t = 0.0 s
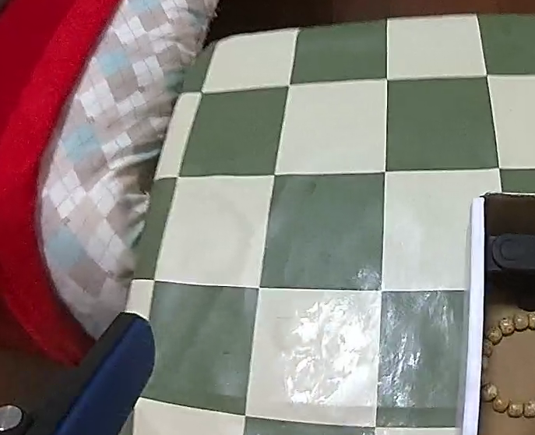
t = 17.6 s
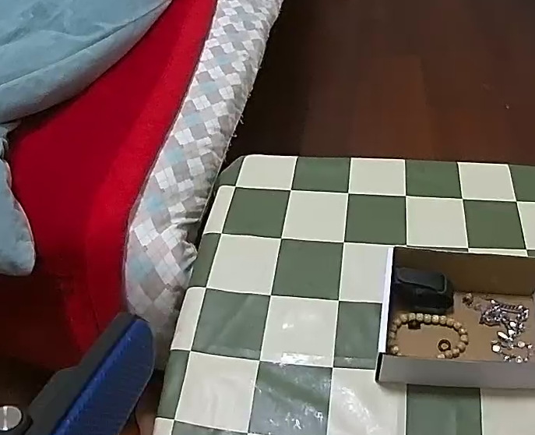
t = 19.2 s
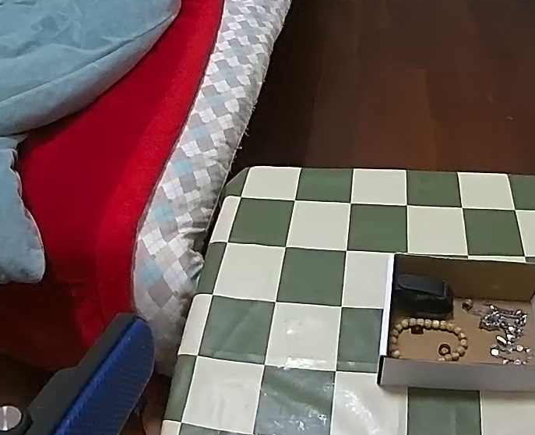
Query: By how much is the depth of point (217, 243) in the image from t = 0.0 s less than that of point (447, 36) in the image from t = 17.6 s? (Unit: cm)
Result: 135.3 cm.
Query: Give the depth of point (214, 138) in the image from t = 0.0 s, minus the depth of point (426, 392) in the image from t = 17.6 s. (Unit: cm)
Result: -7.6 cm.
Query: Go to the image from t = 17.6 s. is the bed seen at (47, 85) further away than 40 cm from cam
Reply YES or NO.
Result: YES.
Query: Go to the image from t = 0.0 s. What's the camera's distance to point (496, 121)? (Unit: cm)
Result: Roughly 29.3 cm.
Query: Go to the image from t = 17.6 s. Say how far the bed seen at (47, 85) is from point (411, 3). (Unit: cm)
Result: Roughly 170.4 cm.
